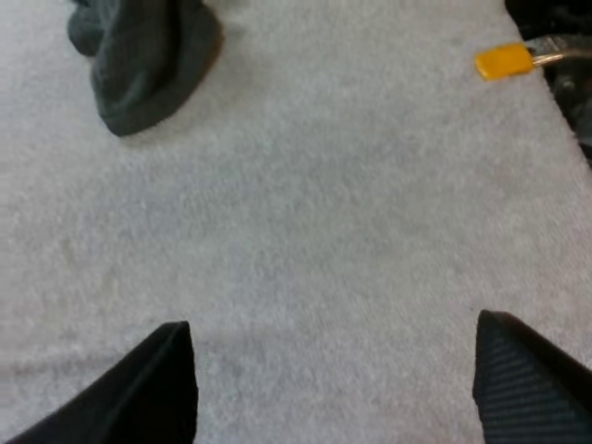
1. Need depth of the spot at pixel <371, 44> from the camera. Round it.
38 centimetres
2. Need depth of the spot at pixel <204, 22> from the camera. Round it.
42 centimetres
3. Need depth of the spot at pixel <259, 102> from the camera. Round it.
37 centimetres
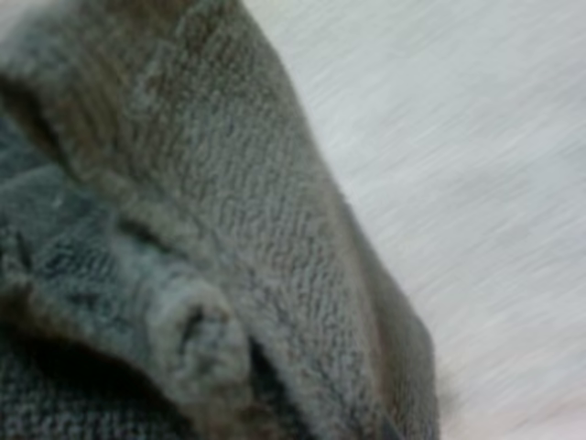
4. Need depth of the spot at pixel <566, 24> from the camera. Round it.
18 centimetres
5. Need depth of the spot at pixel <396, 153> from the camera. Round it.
16 centimetres
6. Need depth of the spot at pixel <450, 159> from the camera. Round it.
17 centimetres
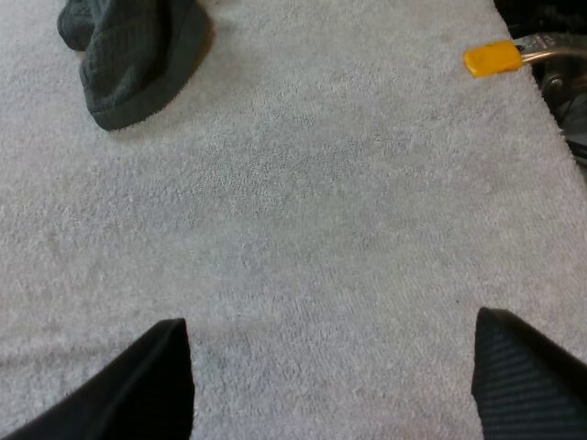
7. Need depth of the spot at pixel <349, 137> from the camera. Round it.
32 centimetres
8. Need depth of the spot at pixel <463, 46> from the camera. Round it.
35 centimetres
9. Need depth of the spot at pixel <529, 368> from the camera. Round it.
9 centimetres
